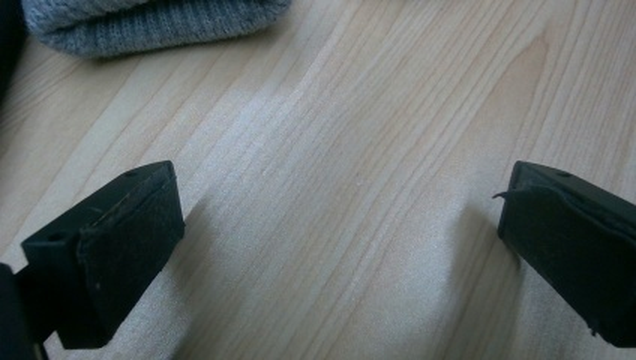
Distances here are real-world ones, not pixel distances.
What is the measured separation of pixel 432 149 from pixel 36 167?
0.418 feet

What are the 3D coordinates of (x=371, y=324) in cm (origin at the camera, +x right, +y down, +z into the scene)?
(1.4, 3.8, 8.6)

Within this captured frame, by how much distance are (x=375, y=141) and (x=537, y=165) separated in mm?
46

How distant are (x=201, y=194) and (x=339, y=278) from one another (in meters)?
0.048

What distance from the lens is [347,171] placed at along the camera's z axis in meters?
0.103

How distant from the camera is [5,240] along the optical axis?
0.094 metres

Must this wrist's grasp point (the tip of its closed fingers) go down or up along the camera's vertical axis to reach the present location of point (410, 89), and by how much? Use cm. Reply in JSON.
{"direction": "up", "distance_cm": 3.4}

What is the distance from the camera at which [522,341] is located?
0.085 meters

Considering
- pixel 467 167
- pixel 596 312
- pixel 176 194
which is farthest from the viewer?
pixel 467 167

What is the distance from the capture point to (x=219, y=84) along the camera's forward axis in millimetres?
115

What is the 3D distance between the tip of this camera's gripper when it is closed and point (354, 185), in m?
0.011

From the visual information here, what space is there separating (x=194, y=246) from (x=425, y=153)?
0.077m

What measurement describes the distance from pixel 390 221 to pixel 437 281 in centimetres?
2.1

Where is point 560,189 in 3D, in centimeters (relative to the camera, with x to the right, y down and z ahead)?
(5.1, 0.2, 6.8)

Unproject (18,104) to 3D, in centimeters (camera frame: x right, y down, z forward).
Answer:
(-10.4, -2.6, 11.2)

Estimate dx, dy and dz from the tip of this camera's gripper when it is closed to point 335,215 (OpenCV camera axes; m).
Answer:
(-0.005, 0.009, -0.014)

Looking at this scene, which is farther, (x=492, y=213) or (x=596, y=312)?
(x=492, y=213)

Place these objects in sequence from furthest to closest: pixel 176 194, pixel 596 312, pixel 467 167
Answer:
pixel 467 167 > pixel 176 194 > pixel 596 312

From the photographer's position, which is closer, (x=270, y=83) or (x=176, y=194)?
(x=176, y=194)

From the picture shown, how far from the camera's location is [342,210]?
0.322 ft

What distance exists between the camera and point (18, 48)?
0.120m

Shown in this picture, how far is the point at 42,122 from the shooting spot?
0.359ft

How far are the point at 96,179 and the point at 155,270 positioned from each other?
0.158 feet

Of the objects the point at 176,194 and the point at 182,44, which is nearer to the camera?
the point at 176,194

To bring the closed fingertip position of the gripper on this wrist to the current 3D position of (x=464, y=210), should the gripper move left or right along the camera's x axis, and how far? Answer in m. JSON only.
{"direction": "right", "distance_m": 0.034}

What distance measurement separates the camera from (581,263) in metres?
0.064

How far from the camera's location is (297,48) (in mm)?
122
